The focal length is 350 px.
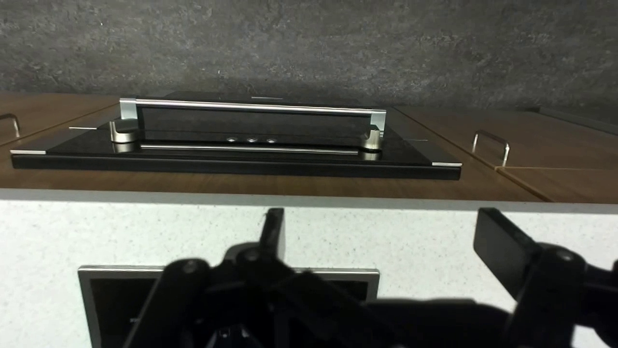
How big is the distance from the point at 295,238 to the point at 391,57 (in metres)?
0.868

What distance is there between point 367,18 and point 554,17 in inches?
21.60

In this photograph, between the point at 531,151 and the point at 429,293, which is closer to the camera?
the point at 429,293

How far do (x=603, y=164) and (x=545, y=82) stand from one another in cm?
66.2

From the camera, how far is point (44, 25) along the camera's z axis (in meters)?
1.026

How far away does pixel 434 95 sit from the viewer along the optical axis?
1118 mm

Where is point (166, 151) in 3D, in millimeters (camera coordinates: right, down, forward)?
(-204, -34, 503)

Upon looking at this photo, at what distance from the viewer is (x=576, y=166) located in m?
0.553

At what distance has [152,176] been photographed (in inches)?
17.93

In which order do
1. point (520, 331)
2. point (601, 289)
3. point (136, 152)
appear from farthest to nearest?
point (136, 152) > point (601, 289) > point (520, 331)

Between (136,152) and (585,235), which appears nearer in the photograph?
(585,235)

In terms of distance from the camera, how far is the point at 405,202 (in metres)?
0.360

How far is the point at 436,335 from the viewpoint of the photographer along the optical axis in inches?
3.31

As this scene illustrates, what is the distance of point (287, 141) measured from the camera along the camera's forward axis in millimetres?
549

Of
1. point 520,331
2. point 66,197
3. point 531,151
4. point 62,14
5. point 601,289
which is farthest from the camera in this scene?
point 62,14

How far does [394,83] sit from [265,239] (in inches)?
41.43

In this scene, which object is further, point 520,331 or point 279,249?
point 279,249

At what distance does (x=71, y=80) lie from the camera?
1.087 m

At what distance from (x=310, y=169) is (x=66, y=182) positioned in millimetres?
293

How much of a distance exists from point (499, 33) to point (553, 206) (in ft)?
2.870

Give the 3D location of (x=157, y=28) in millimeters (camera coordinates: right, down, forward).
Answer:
(-442, -423, 1025)

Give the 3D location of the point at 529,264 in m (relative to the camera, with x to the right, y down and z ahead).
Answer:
(0.075, 0.031, 0.121)

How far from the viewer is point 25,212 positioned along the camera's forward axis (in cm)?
33.0
